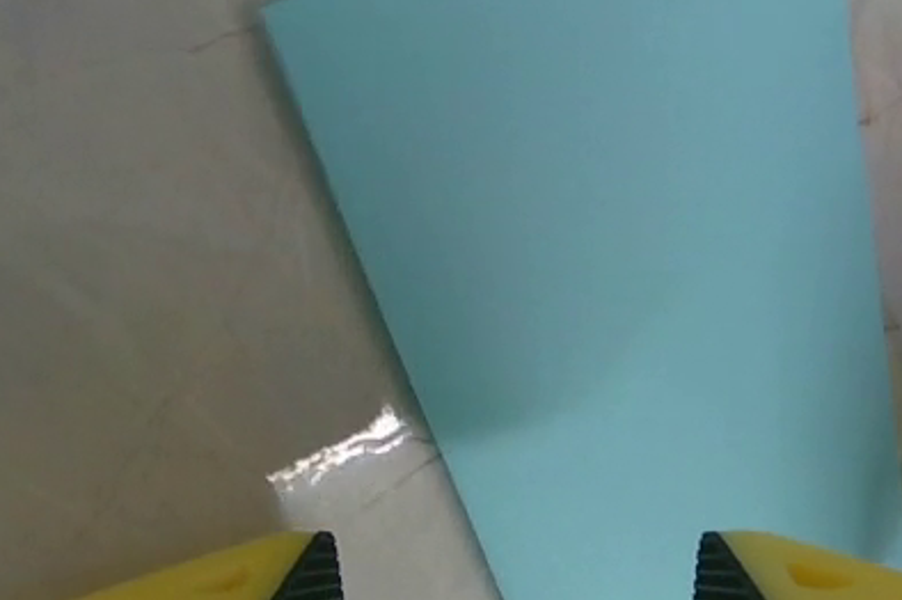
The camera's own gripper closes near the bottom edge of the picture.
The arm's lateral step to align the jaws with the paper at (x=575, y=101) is 7 mm right.
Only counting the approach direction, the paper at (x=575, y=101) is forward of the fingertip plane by 37 mm.
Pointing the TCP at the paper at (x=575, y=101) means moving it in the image up.
